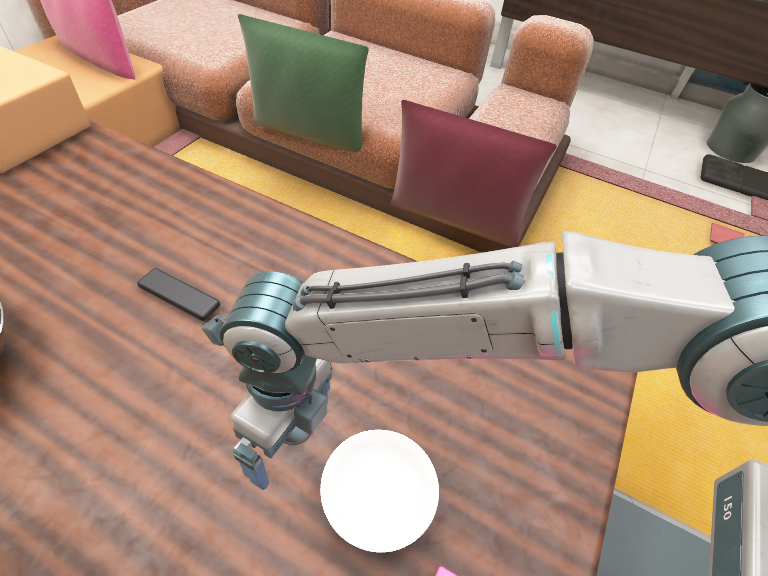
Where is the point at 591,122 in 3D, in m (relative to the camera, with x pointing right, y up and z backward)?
(1.061, 0.846, -2.445)

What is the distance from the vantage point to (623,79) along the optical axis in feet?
9.07

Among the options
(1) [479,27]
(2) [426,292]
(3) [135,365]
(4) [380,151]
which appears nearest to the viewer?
(2) [426,292]

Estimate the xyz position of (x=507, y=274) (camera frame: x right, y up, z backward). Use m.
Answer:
(0.079, 0.009, -0.307)

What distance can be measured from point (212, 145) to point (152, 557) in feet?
5.64

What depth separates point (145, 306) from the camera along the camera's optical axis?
97.8cm

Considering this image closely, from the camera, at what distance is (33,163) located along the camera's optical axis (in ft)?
4.08

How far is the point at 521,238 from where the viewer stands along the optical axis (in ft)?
5.50

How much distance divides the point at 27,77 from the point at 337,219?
3.189 feet

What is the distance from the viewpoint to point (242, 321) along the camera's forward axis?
1.220ft

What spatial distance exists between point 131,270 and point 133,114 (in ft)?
3.67

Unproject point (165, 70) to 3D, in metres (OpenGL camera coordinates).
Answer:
(-0.863, 0.859, -1.889)

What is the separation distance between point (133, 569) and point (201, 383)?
0.30 meters

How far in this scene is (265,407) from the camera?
0.47 metres

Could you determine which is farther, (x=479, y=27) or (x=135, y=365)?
(x=479, y=27)

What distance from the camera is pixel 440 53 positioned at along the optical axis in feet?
6.50

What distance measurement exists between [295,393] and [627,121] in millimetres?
2625

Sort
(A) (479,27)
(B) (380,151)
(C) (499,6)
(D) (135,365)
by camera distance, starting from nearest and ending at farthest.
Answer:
(D) (135,365)
(B) (380,151)
(A) (479,27)
(C) (499,6)

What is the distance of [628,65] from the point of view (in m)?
2.71

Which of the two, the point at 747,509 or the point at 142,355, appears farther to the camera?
the point at 142,355

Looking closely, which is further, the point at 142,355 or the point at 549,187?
the point at 549,187

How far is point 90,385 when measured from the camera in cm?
85.7

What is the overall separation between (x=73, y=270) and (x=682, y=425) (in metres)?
1.59
